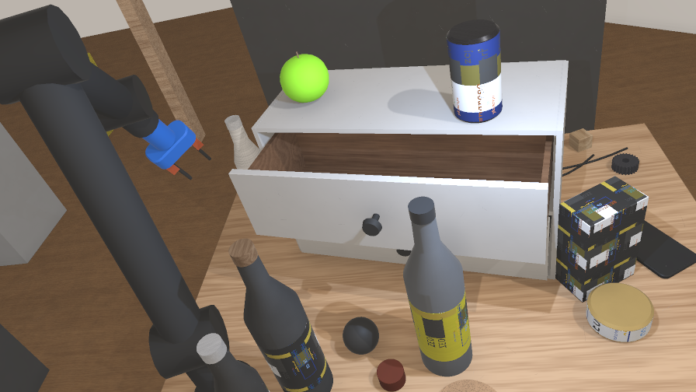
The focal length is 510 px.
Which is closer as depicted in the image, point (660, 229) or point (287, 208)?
point (287, 208)

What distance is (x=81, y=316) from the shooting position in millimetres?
2335

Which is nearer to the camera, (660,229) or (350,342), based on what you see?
(350,342)

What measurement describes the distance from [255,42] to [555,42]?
79.6 cm

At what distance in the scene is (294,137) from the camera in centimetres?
91.8

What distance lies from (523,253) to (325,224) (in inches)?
11.06

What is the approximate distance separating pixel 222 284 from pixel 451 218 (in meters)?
0.513

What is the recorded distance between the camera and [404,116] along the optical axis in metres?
0.757

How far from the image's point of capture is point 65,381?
2.070m

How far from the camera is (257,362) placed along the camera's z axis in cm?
83.2

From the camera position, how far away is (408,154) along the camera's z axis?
86.7 centimetres

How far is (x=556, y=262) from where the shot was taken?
31.69 inches

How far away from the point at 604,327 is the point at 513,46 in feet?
2.819

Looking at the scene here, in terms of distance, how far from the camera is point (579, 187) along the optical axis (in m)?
0.975

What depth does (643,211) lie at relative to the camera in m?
0.717

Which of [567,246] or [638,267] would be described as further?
[638,267]

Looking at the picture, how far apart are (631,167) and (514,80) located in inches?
14.38

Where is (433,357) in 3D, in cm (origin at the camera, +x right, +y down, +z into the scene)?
(12.0, 22.7, 71.9)

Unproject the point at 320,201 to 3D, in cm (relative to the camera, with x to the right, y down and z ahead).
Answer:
(-4.0, 0.8, 73.5)

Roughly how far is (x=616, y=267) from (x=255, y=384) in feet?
1.804

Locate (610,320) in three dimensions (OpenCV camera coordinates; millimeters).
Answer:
(366, 173, 715)
